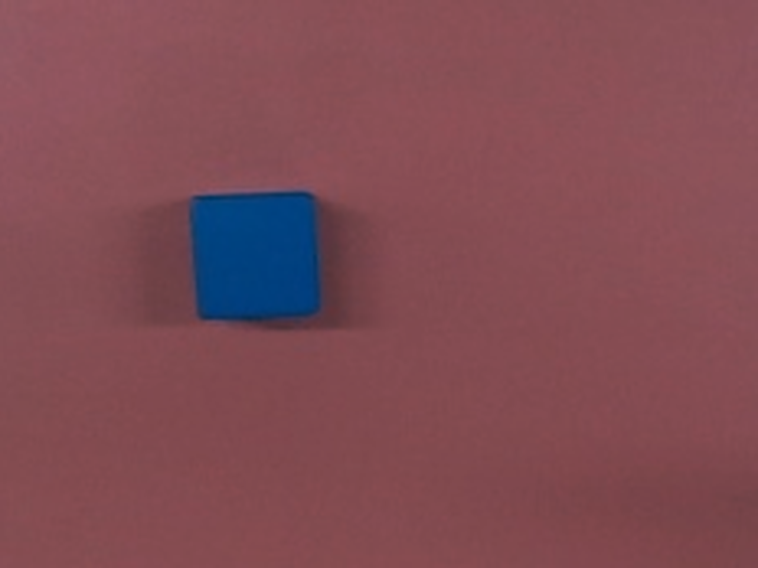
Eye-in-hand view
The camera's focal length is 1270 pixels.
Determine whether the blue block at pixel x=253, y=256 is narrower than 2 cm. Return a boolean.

False

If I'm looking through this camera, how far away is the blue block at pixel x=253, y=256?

51.3 cm

